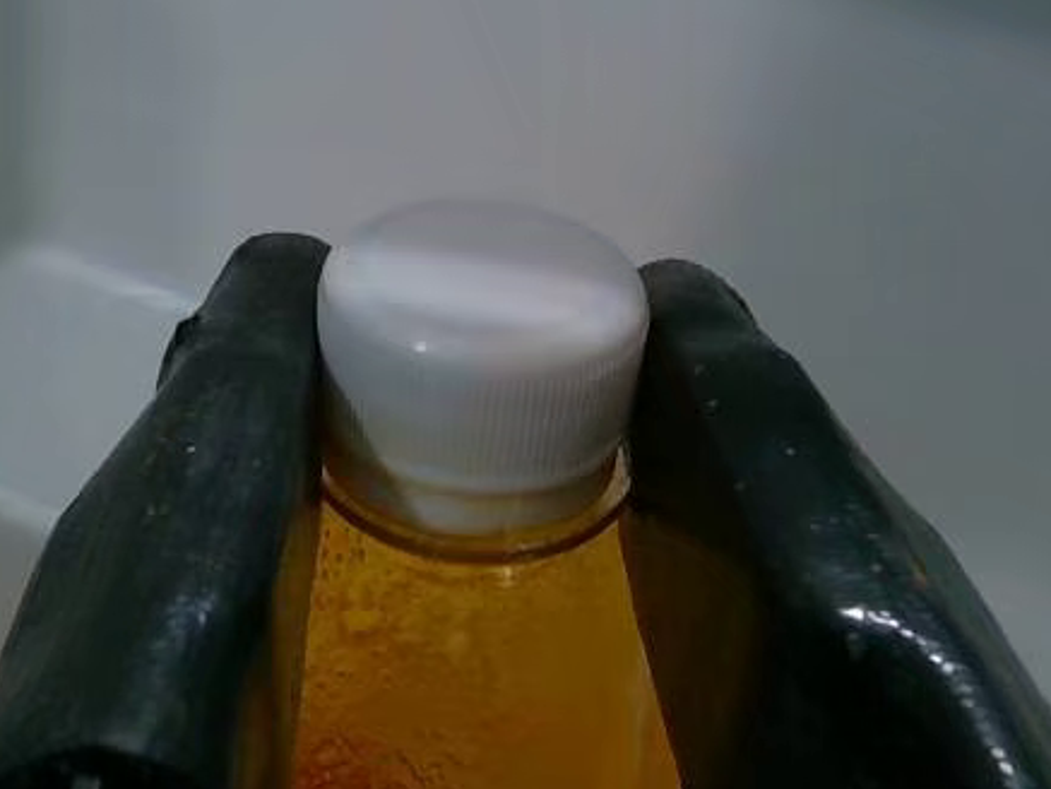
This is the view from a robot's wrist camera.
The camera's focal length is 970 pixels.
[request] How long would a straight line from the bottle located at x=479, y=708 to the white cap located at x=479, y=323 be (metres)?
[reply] 0.036 m
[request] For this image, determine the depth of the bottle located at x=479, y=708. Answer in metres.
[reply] 0.084 m
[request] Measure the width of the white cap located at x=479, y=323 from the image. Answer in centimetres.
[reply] 2.5 cm
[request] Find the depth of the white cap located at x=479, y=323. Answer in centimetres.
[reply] 7.4 cm
